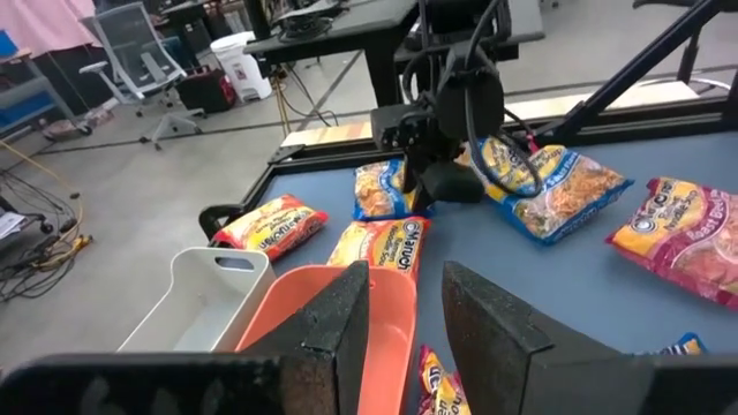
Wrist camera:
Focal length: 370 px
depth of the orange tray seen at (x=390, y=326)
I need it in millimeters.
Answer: Roughly 382 millimeters
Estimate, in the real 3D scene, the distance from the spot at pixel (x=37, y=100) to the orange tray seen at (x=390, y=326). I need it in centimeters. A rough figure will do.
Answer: Roughly 532 centimeters
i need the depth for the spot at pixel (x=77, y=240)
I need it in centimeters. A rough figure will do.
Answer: Roughly 243 centimeters
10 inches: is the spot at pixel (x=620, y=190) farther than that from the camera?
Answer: Yes
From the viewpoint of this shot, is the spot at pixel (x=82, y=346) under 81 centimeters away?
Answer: No
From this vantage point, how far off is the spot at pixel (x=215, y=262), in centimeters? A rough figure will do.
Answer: Roughly 45 centimeters
